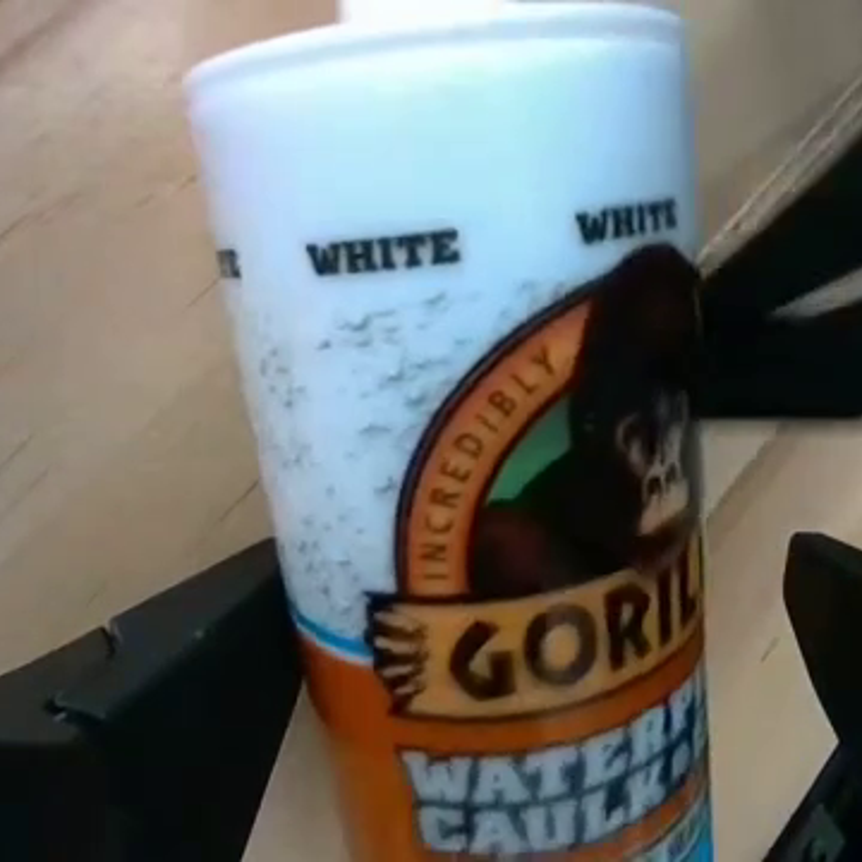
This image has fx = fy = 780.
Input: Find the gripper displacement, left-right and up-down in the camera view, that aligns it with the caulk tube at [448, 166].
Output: left: 1.4 cm / up: 5.5 cm
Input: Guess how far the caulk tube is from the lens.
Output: 6.3 cm
